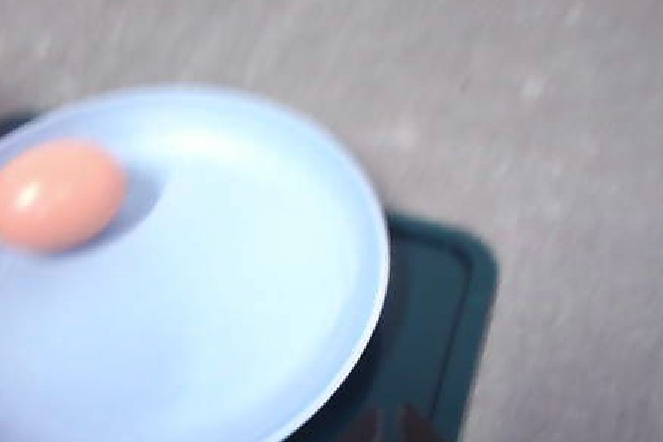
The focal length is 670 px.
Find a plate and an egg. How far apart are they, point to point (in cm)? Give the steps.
Plate: at (129, 366), depth ≈ 27.9 cm
Egg: at (55, 194), depth ≈ 28.4 cm
Offset across the image ≈ 7.8 cm
Depth offset = 28.4 - 27.9 = 0.5 cm
Straight-line distance = sqrt(offset across the image^2 + depth offset^2) = sqrt(7.8^2 + 0.5^2) = 7.8 cm
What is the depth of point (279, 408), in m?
0.264
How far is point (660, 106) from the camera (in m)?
0.406
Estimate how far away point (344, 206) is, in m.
0.312
